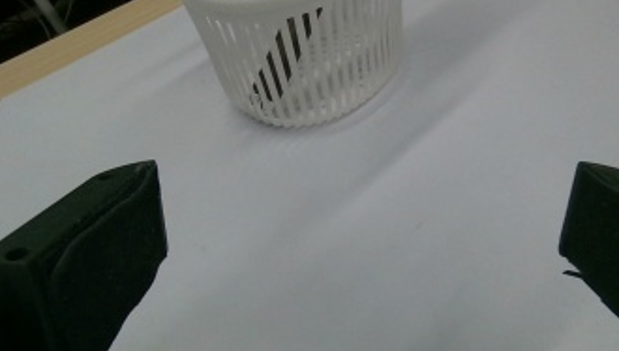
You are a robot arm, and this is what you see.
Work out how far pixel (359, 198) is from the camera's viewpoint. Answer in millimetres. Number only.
219
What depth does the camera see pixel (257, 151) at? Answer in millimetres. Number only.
251
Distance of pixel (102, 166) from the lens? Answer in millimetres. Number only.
263
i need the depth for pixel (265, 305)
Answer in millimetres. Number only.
190
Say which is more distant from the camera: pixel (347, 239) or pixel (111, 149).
pixel (111, 149)
